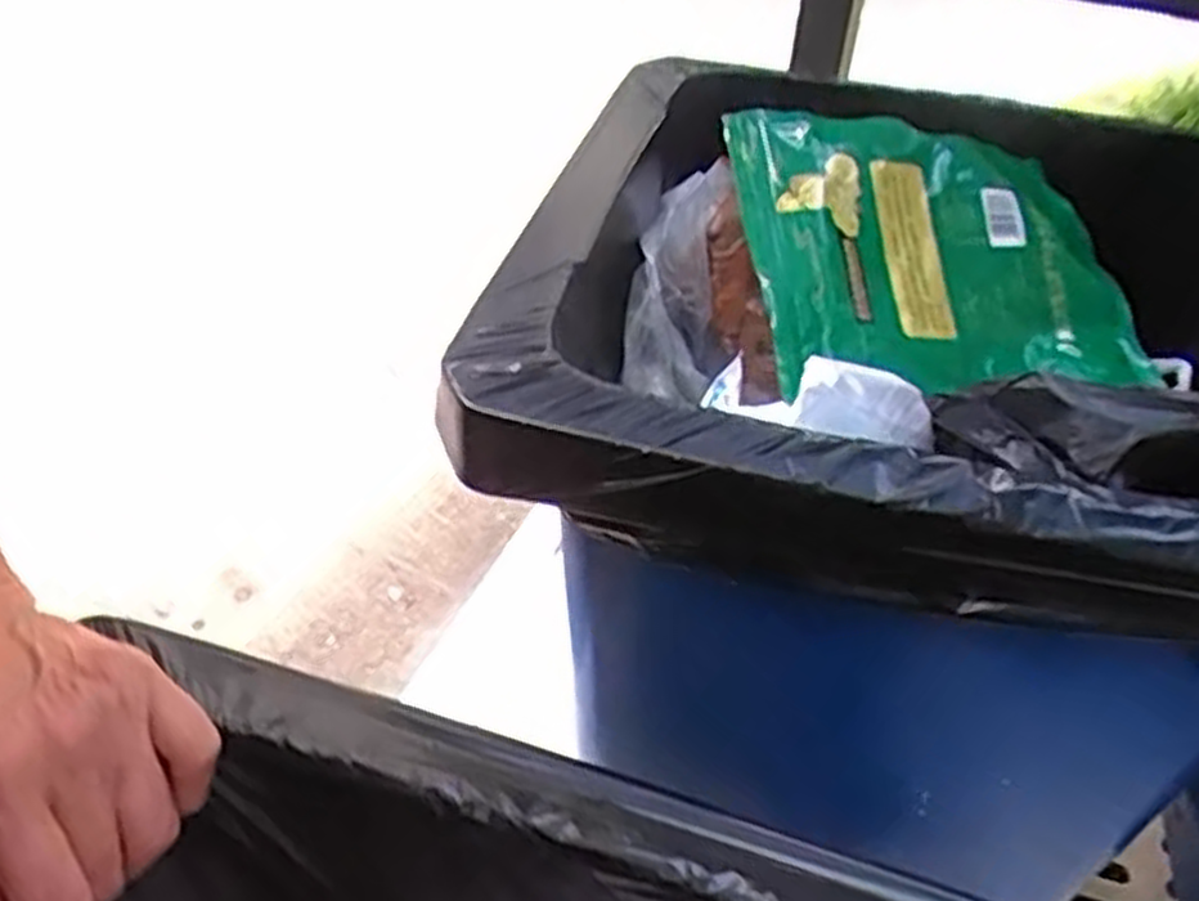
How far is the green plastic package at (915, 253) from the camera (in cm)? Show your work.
Opposite edges: (723, 118), (1160, 385)
True span ≈ 33.3 cm
Span in the image = √((1160 − 723)² + (385 − 118)²) = 512 px
Focal length ≈ 990 px
Distance = focal length × true span ÷ span in the image = 990 × 33.3 ÷ 512 = 64.4 cm
